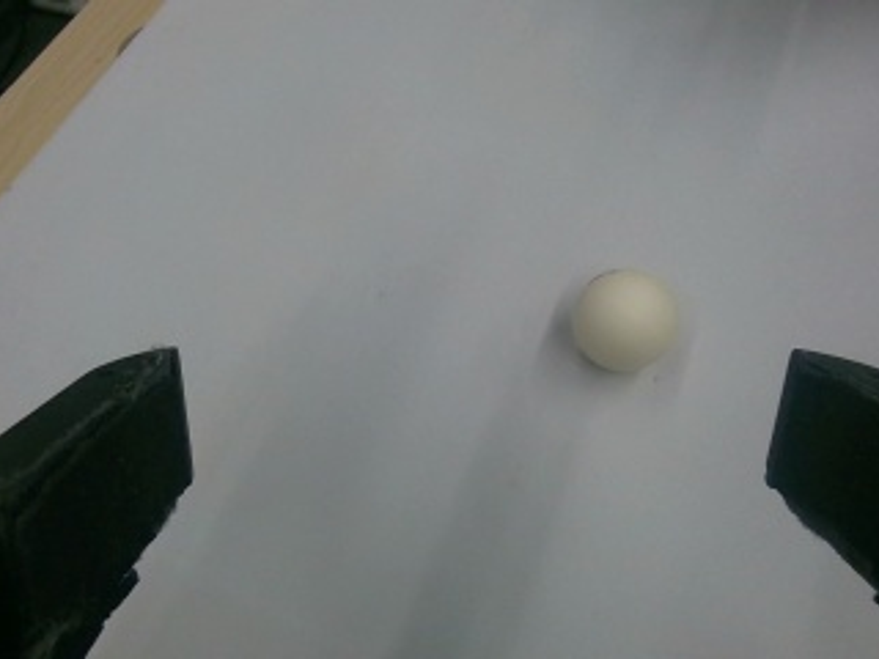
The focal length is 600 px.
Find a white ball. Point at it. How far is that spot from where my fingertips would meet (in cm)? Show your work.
Where the fingertips would meet: at (479, 364), depth ≈ 11.2 cm
White ball: at (624, 308), depth ≈ 22.0 cm
Forward = object depth - fingertip depth = 22.0 - 11.2 = 10.8 cm
Right of the fingertips ≈ 6.4 cm
Down from the fingertips ≈ -1.4 cm
Distance = √(forward² + right² + down²) = √(10.8² + 6.4² + (-1.4)²) = 12.6 cm
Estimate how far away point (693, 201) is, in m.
0.278
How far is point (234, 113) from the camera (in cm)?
35.2
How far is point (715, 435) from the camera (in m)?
0.229
